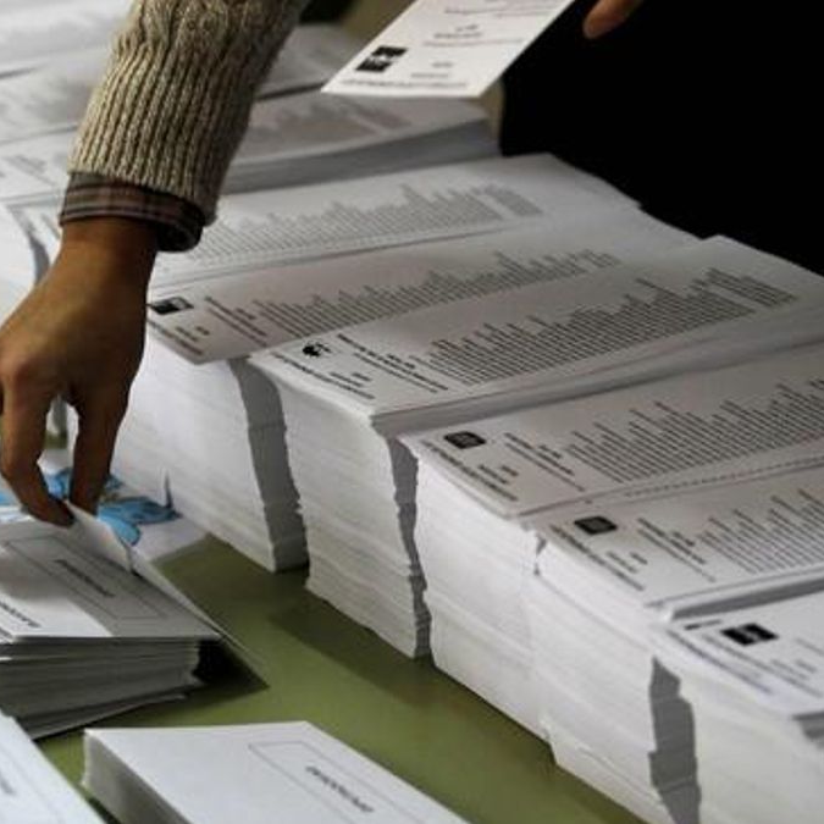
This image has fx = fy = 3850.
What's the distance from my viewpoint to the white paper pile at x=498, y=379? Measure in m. 1.64
